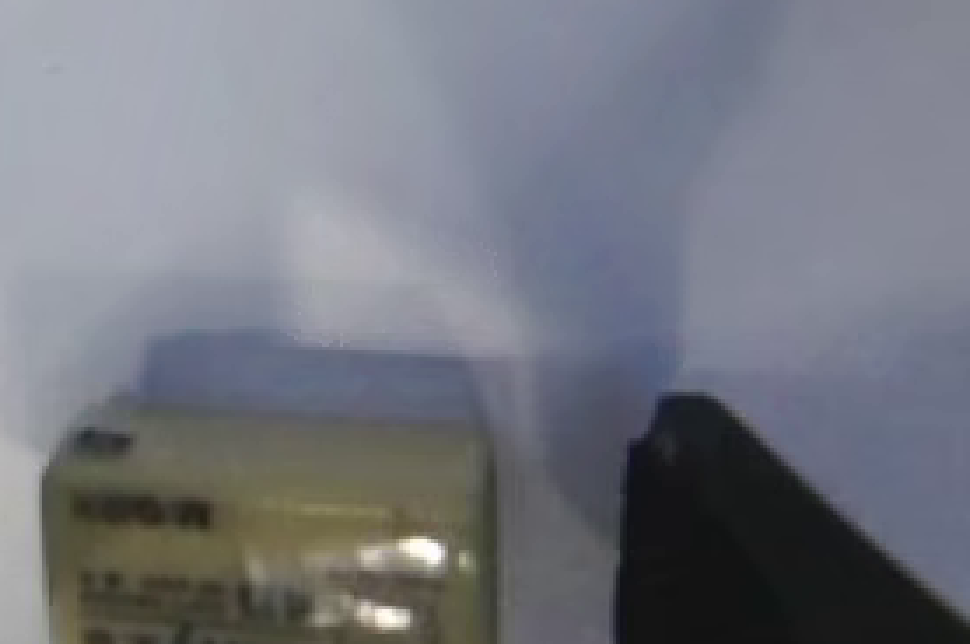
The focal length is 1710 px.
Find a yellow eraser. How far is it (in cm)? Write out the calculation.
Pixel: (281, 582)
Endpoints: (50, 571), (494, 595)
Size in the image = sqrt((494 - 50)^2 + (595 - 571)^2) = 445 px
Real size ≈ 3.2 cm
Distance = focal length * real size / size in the image = 1710 * 3.2 / 445 = 12.3 cm
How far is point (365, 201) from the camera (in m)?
0.12
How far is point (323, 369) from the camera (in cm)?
12.9
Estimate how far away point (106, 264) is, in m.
0.13
